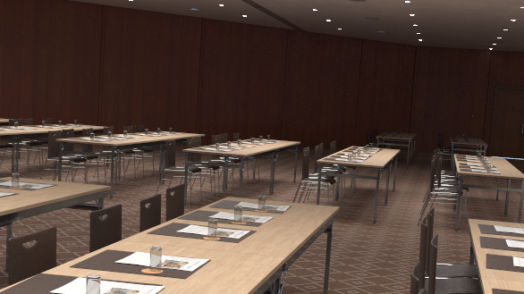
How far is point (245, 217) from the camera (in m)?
5.600
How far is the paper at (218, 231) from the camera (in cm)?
495.2
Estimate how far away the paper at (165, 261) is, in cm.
399.7
